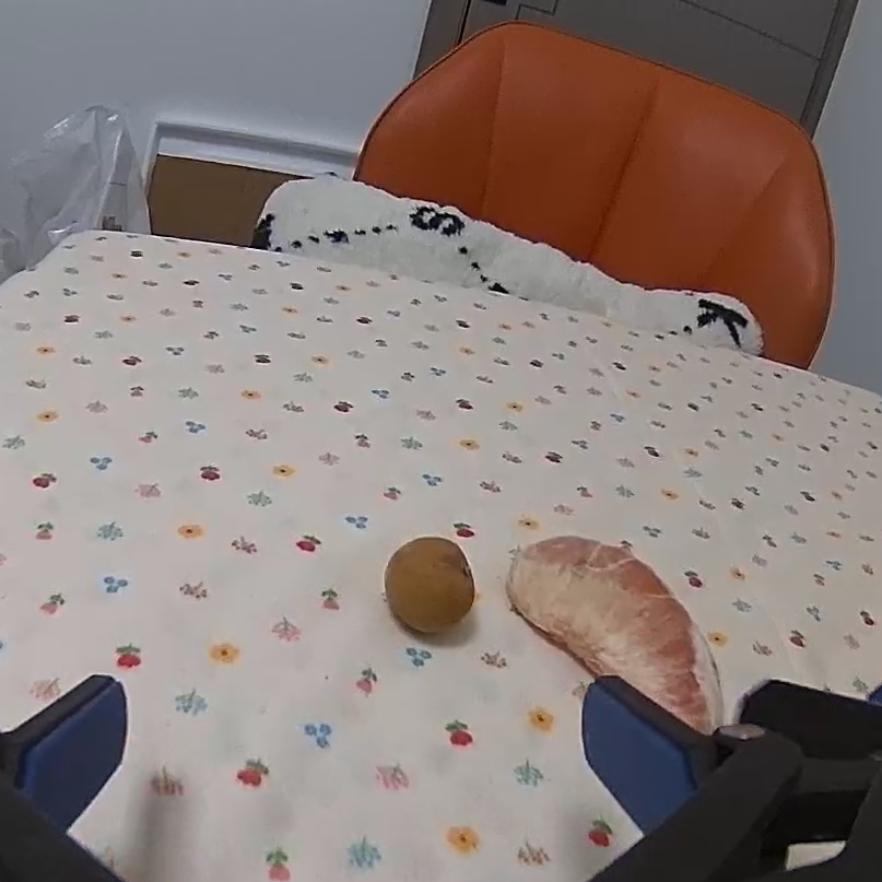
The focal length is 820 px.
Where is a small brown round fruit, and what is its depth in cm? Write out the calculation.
Pixel: (431, 590)
Edge pixels: (417, 539), (440, 630)
Apparent size = √((440 - 417)² + (630 - 539)²) = 94 px
Physical size ≈ 2.7 cm
Distance = focal length · physical size / apparent size = 820 · 2.7 / 94 = 23.6 cm
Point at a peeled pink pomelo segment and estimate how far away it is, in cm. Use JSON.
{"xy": [588, 595], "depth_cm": 24.0}
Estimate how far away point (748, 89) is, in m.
1.44
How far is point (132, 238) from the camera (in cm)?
42.8
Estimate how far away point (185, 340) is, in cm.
34.5
